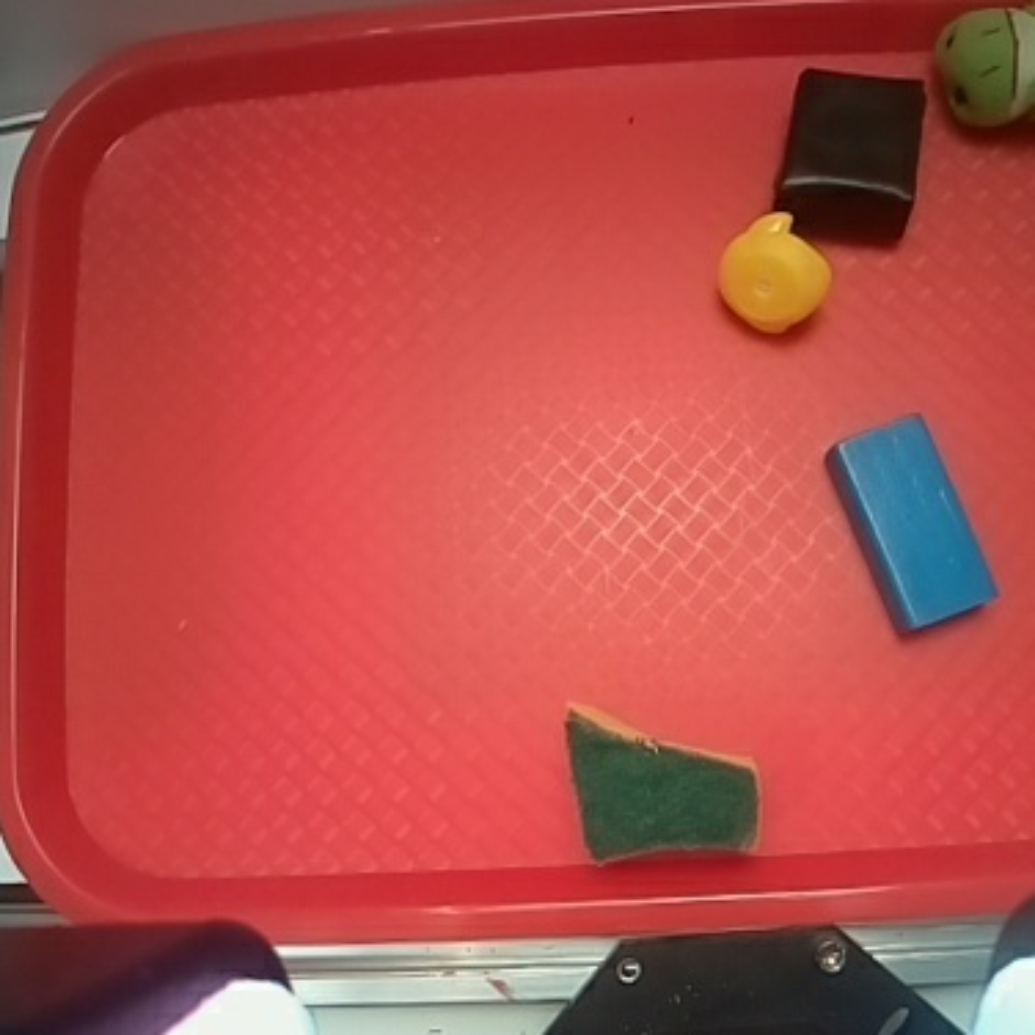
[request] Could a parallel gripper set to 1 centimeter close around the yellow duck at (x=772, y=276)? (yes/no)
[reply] No
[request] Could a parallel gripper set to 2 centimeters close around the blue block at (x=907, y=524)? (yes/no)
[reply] No
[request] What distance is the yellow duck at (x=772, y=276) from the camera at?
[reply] Approximately 27.6 centimeters.
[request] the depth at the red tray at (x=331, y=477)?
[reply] Its depth is about 29.8 centimeters.
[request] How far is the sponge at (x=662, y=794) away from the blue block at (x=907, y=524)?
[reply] Close to 10.8 centimeters.
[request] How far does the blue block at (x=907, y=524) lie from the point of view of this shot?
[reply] That's 27.0 centimeters.
